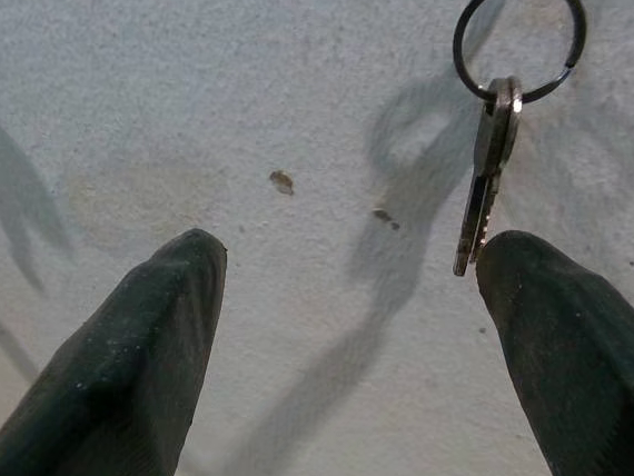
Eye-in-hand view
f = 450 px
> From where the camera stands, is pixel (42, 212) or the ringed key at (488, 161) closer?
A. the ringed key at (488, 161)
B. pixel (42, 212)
A. the ringed key at (488, 161)
